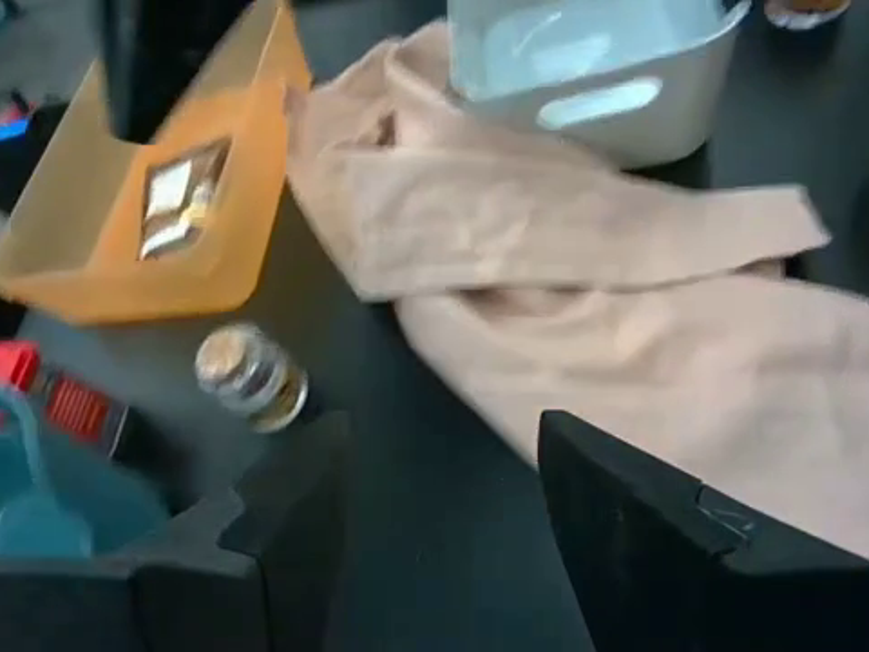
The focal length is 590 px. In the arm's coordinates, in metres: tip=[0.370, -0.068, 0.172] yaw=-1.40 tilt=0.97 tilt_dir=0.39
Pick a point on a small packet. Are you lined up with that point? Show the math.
Small packet: at (183, 189)
Going straight down, the gripper lands at: (541, 593)
Error right in the picture ~ -0.233 m
Error up in the picture ~ 0.301 m
Picture right, in the arm's axes = (cos(yaw), sin(yaw)) = (cos(-1.40), sin(-1.40)) = (0.170, -0.985)
Picture up, in the arm's axes = (-sin(yaw), cos(yaw)) = (0.985, 0.170)
Move = error right * picture right + error up * picture up = -0.233 * (0.170, -0.985) + 0.301 * (0.985, 0.170) = (0.257, 0.281) m
Goal = tip + move = (0.370, -0.068) + (0.257, 0.281) = (0.627, 0.213) m
Distance to move = sqrt(0.257**2 + 0.281**2) = 0.381 m
Lined up (within 0.02 m)? 0.381 >= 0.02, so no
